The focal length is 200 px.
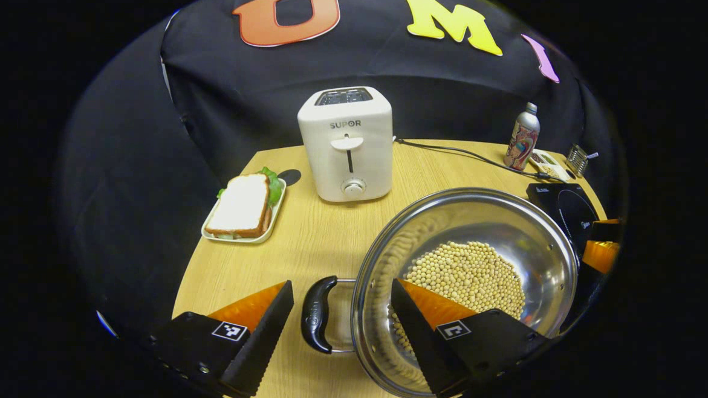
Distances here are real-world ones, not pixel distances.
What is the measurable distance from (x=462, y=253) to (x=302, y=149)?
0.402 m

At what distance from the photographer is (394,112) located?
463mm

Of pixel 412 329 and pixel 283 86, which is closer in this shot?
pixel 412 329

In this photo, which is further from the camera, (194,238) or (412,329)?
(194,238)

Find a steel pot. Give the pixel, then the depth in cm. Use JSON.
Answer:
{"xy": [468, 267], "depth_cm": 18.5}

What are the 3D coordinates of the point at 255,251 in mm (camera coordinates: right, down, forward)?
(-135, 82, 233)

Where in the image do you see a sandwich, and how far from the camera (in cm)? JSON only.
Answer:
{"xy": [241, 204], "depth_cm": 25.2}

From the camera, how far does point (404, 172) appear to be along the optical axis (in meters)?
0.346

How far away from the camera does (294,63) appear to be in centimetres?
34.9

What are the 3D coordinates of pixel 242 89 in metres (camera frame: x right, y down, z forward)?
(-0.290, -0.338, 0.372)

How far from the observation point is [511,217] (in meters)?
0.177

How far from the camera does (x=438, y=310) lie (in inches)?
3.52

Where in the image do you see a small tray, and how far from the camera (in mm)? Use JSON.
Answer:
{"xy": [262, 238], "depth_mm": 233}

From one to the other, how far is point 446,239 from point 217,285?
307mm

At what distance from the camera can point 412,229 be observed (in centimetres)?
19.3

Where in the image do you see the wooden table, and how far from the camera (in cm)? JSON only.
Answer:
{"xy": [298, 237], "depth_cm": 24.9}

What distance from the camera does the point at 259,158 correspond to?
16.67 inches

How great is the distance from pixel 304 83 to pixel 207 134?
0.329 m

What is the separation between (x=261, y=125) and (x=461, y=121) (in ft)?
1.883

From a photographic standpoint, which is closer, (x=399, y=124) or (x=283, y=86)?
(x=283, y=86)

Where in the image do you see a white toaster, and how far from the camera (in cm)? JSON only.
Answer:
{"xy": [347, 144], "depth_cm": 20.4}

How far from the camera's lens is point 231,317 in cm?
7.3
